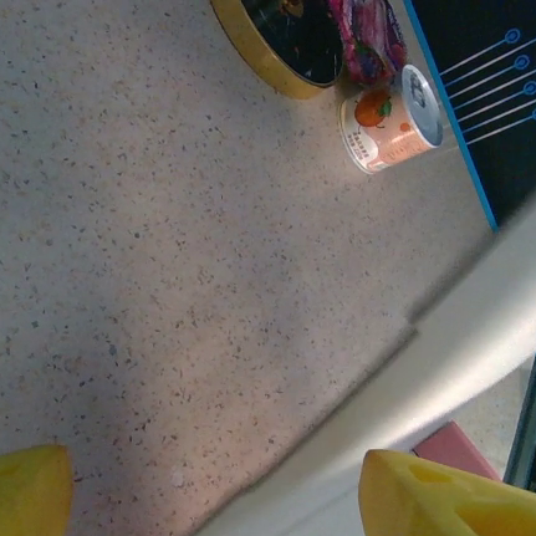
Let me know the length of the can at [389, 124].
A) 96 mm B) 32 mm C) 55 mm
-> A
